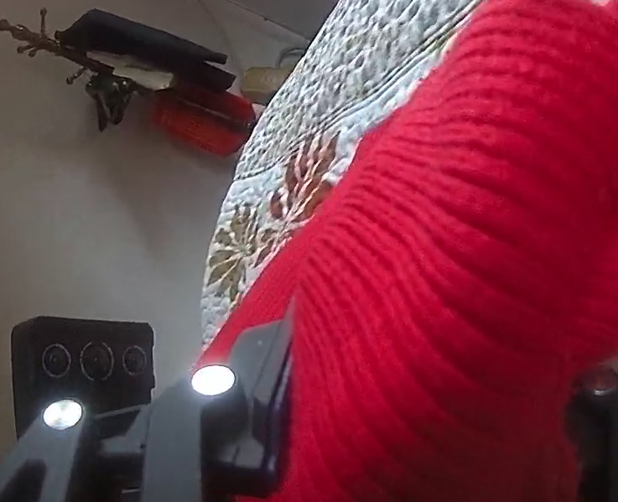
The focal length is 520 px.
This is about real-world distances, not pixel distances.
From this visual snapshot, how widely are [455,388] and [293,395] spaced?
3.0cm

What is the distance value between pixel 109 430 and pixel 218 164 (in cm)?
252.5

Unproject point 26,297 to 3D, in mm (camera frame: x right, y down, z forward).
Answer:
(-1341, 272, 2171)

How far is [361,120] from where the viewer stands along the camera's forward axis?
0.41m

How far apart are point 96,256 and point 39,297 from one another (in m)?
0.35

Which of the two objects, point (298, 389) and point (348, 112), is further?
point (348, 112)

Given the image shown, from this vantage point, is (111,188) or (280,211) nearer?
(280,211)

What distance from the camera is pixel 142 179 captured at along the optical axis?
2.38m

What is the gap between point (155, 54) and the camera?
197.2cm

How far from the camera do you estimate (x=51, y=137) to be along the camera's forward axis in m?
2.21

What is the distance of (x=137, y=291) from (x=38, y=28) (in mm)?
1384

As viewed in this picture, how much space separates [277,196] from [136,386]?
0.35 m

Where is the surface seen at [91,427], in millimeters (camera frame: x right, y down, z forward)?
(-37, 31, 78)

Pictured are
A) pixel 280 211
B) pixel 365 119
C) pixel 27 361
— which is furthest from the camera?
pixel 280 211

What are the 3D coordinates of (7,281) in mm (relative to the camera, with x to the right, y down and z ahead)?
(-1436, 203, 2140)

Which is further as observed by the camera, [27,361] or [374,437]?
[27,361]

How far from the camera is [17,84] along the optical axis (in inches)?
84.36

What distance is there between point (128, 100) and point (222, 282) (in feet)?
5.94

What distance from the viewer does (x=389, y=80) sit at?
37.2cm

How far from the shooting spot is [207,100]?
7.301 feet

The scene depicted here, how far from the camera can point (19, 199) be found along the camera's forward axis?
216.4 centimetres

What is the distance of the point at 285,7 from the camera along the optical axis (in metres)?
2.63

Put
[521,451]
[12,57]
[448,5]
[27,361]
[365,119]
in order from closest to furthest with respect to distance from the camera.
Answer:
[521,451], [27,361], [448,5], [365,119], [12,57]
